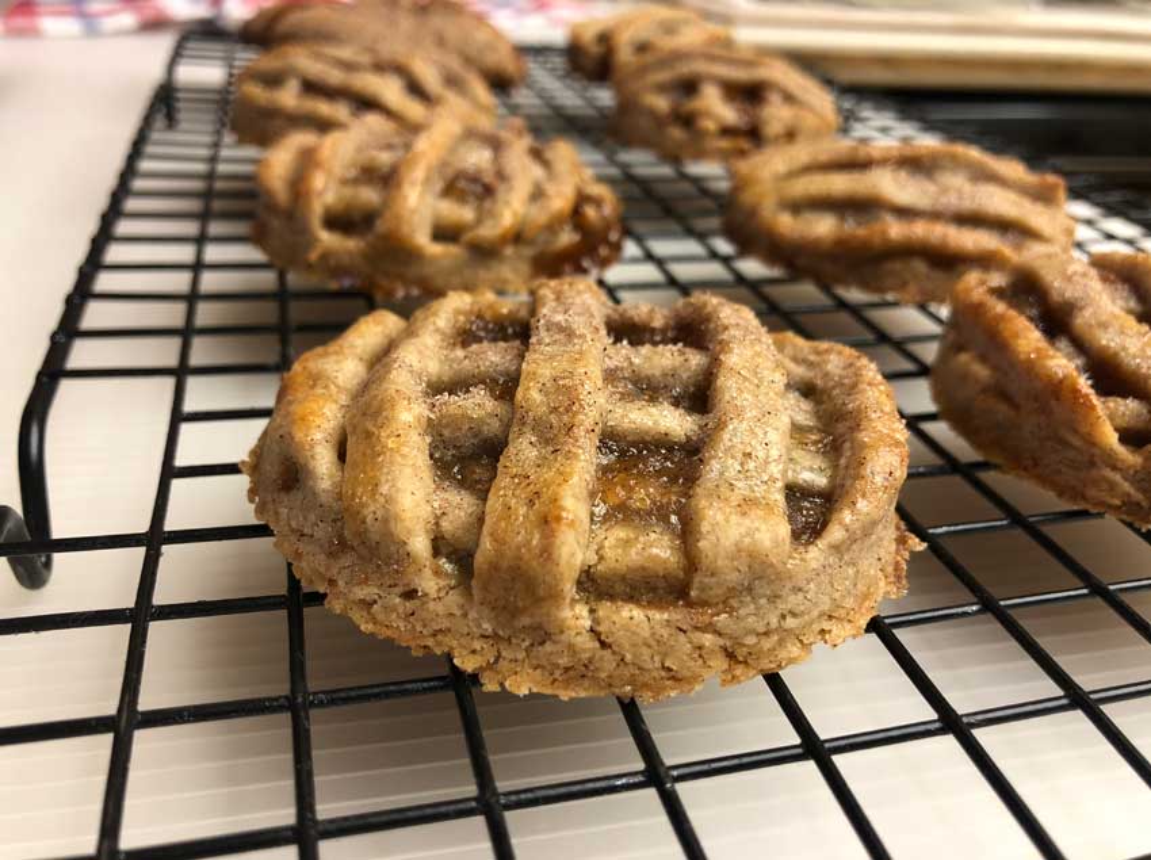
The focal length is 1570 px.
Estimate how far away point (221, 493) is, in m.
0.22
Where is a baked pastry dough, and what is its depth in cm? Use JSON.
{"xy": [591, 490], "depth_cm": 17.5}
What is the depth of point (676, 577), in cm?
17.1
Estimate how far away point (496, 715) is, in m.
0.19
